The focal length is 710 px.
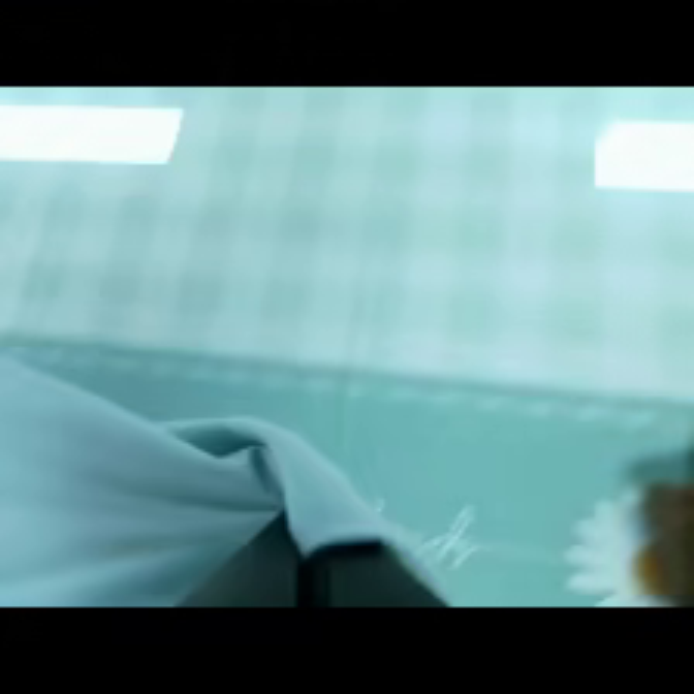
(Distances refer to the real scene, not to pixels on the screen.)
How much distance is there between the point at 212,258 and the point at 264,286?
5.8 centimetres

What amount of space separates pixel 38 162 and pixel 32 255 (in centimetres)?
10.1

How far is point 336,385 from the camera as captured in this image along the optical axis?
57.2 cm

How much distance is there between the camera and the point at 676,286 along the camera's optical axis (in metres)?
0.540

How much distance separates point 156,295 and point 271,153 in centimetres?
17.1

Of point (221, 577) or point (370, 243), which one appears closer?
point (221, 577)

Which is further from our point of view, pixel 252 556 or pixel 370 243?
pixel 370 243

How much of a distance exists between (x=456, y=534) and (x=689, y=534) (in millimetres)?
153

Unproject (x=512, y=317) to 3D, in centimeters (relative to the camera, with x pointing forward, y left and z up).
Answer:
(56.0, -16.7, 5.4)

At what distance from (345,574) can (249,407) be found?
1.441 ft

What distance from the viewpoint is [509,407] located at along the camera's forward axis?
1.753ft

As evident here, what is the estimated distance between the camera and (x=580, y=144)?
0.596 meters

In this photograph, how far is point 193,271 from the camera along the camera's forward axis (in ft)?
2.073

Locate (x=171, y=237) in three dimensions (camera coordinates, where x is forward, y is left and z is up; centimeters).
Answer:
(64.9, 11.8, 13.6)

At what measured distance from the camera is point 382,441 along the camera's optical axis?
21.53 inches

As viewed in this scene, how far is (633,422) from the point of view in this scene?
509mm

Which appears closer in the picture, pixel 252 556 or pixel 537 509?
pixel 252 556

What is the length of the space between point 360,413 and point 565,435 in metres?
0.152

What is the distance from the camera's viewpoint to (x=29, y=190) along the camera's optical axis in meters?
0.697

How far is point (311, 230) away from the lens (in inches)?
24.63

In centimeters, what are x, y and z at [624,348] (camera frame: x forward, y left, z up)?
(53.1, -24.1, 2.8)
